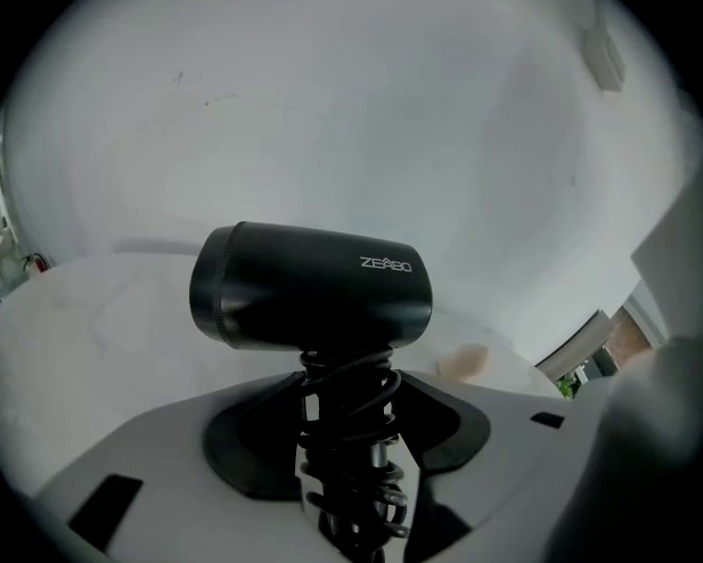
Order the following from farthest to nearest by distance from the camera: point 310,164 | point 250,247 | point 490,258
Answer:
point 490,258, point 310,164, point 250,247

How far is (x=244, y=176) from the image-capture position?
1.071 ft

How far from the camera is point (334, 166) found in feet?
1.050

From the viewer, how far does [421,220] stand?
365mm

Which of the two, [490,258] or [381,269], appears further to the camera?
[490,258]

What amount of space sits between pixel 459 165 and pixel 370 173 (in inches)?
7.76

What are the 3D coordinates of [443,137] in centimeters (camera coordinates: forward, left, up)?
(27.3, -19.2, 30.2)

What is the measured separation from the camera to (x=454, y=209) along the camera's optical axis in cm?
34.5

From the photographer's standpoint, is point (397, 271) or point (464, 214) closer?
point (397, 271)

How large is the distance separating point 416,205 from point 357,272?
352mm

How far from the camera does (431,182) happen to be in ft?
1.058

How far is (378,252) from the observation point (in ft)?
0.266

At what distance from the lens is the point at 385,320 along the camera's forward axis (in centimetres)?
7.7

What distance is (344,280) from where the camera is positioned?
0.232ft

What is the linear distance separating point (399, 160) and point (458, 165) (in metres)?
0.133

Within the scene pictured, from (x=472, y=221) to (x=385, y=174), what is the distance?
23.3 centimetres

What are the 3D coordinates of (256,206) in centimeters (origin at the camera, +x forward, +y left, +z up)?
(36.6, 22.7, 18.2)

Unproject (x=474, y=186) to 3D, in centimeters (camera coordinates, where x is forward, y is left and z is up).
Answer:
(31.4, -27.8, 21.7)

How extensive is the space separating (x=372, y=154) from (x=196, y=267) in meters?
0.367

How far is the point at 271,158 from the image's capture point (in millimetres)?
309

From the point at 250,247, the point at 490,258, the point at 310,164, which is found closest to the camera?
the point at 250,247

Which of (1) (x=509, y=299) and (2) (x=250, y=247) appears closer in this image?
(2) (x=250, y=247)

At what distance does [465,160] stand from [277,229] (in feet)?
1.405
